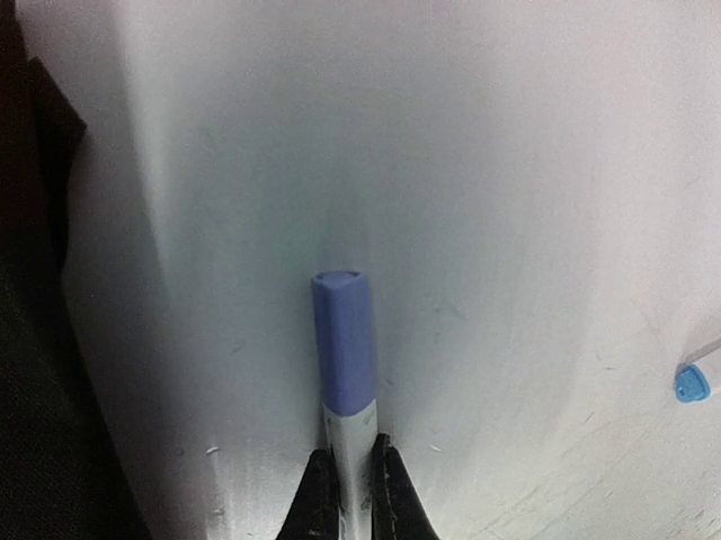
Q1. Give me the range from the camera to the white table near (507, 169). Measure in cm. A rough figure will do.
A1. 8 cm.

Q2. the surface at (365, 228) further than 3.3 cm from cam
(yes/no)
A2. Yes.

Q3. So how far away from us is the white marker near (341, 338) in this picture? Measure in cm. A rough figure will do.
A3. 8 cm.

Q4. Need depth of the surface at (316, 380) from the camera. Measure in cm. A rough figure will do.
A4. 9 cm.

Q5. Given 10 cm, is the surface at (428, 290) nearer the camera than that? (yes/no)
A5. Yes.

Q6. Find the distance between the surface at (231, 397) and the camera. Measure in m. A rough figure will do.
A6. 0.08 m.

